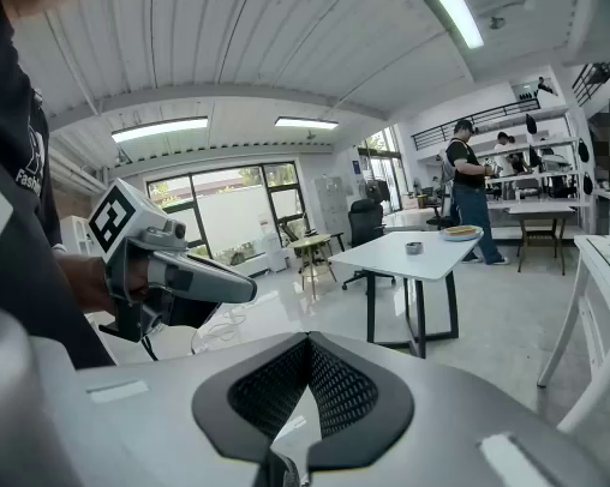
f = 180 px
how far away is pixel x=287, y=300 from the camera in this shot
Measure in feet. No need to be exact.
8
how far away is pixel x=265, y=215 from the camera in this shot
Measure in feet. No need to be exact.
13
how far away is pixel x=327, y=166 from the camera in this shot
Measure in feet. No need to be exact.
16
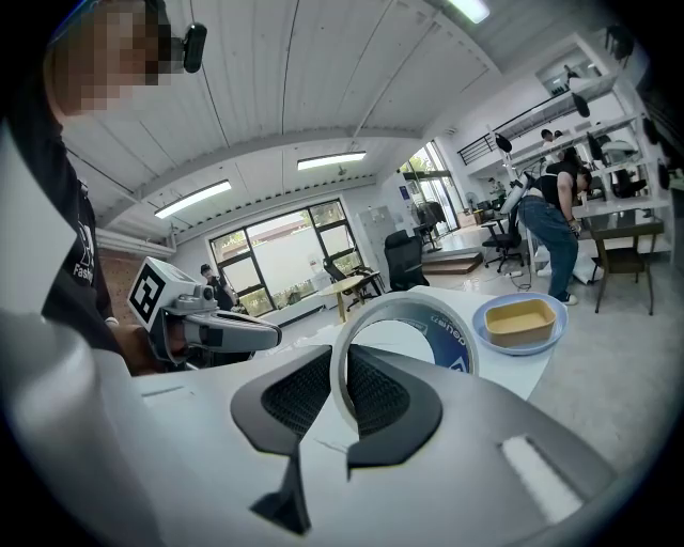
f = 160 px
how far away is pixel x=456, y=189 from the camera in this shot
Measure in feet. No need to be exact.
18
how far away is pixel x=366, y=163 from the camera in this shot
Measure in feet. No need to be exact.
11
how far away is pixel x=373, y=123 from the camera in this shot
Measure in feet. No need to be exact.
7
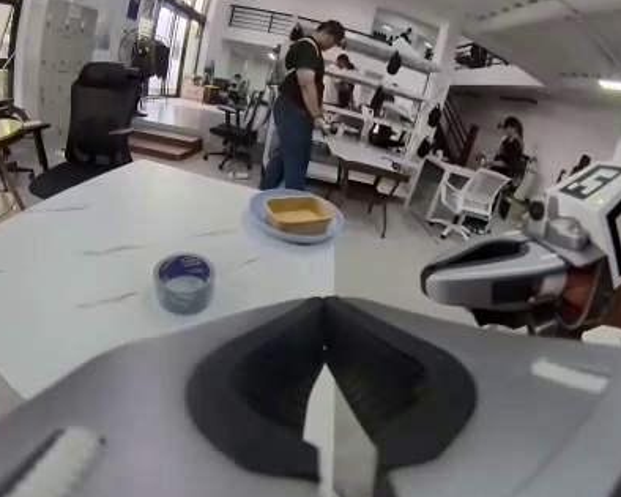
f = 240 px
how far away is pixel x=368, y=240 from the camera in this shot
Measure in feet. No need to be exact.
7
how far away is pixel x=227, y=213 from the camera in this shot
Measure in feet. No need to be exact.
2
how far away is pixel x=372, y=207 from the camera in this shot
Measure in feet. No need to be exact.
9
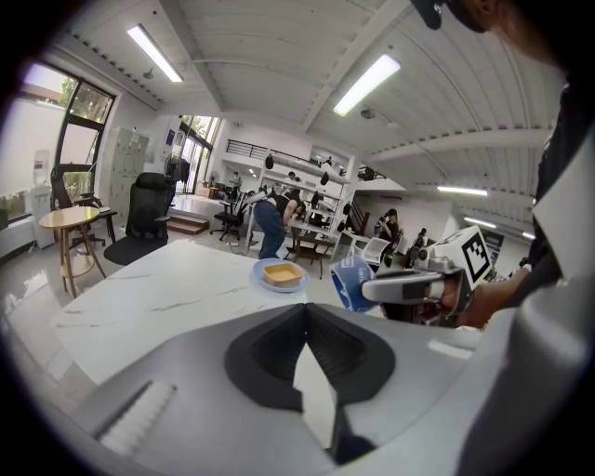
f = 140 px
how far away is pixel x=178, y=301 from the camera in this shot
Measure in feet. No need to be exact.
1
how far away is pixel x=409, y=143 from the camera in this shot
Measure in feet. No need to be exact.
7
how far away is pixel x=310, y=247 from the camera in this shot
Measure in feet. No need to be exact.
8
